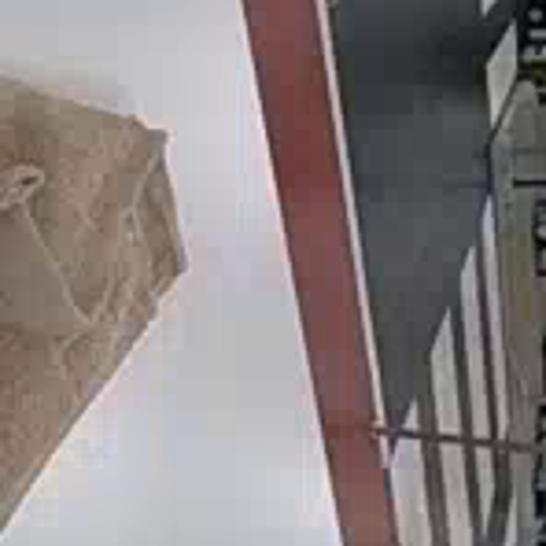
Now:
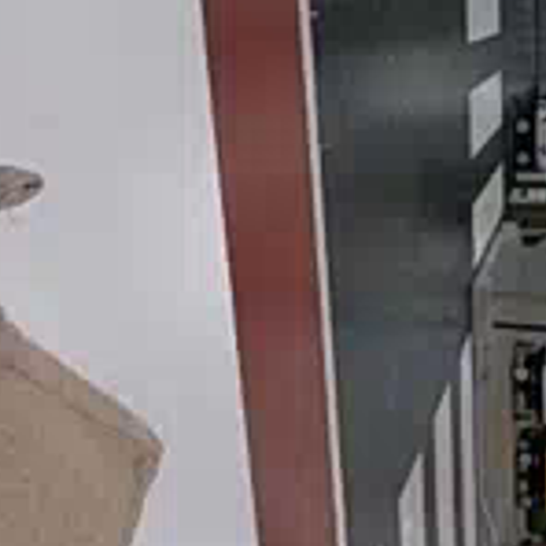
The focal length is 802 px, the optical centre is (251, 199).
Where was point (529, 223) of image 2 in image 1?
[545, 80]
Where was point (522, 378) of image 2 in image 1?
[544, 235]
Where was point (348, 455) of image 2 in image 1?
[378, 313]
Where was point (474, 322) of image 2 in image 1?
[494, 182]
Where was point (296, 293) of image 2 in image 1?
[315, 154]
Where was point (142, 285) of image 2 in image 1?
[153, 10]
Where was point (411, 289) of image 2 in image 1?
[429, 150]
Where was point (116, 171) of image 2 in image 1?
out of view
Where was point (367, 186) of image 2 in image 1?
[378, 45]
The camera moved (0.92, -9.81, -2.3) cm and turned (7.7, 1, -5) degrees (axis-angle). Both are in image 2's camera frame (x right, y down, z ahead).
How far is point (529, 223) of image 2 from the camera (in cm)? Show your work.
Match in image 1: (545, 80)
Lens distortion: small
With the camera's turn undone = (545, 80) rotated by (-7.7, -1, 5) degrees = (531, 214)
Parallax in y = 214 - 223 = -9 px, too small to triangulate
Estimated depth ≈ 834.2 cm
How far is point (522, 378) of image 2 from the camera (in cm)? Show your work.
Match in image 1: (544, 235)
Lens distortion: small
With the camera's turn undone = (544, 235) rotated by (-7.7, -1, 5) degrees = (524, 369)
Parallax in y = 369 - 378 = -9 px, too small to triangulate
Estimated depth ≈ 831.9 cm
